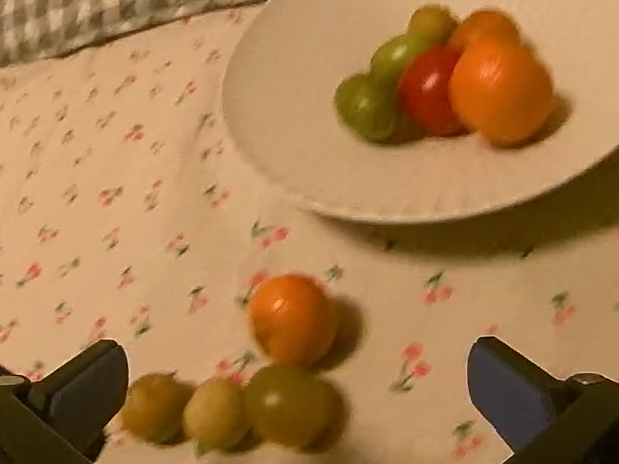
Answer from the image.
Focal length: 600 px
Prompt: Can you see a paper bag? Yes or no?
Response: No.

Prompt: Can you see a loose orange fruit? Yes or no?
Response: Yes.

